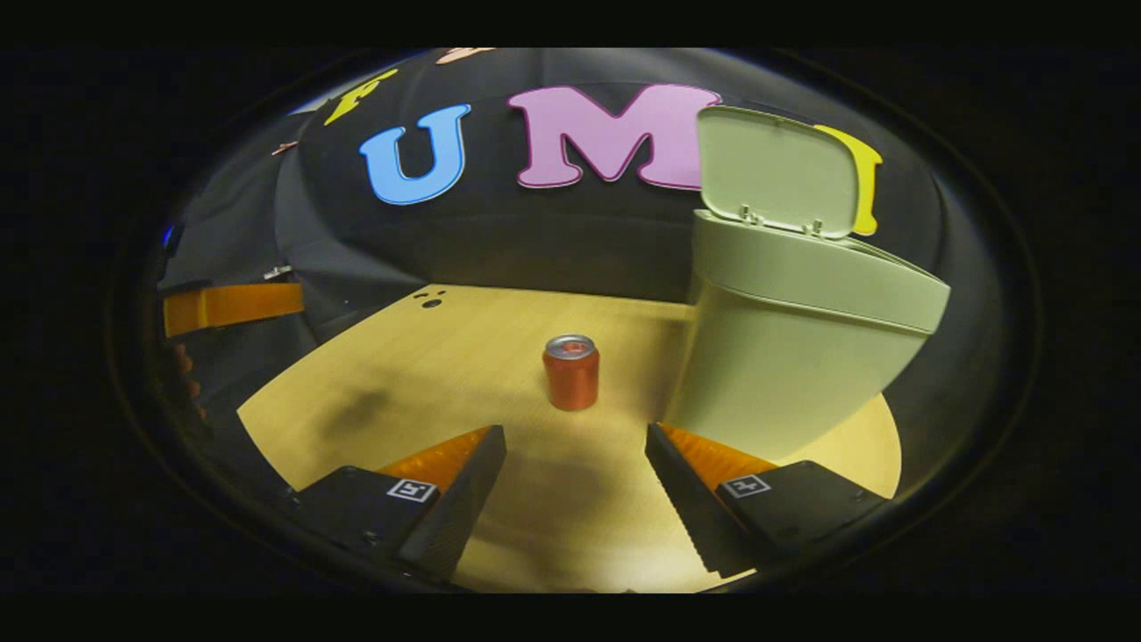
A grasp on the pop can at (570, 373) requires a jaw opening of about 2.4 in.
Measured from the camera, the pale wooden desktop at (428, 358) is 17.5 in away.
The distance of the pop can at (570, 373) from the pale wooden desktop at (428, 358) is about 12.0 in.
